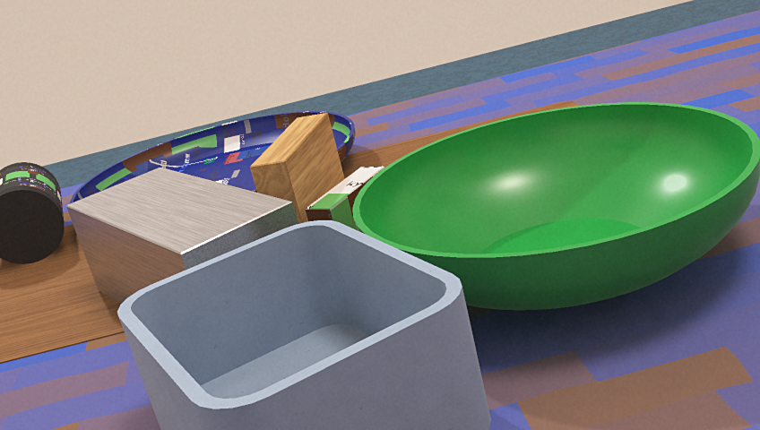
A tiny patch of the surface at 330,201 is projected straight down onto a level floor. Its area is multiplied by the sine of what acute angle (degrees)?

89 degrees

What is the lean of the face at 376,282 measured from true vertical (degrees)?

0 degrees

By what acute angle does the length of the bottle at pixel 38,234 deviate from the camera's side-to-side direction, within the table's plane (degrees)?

69 degrees

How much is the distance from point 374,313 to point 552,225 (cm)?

17.1 cm

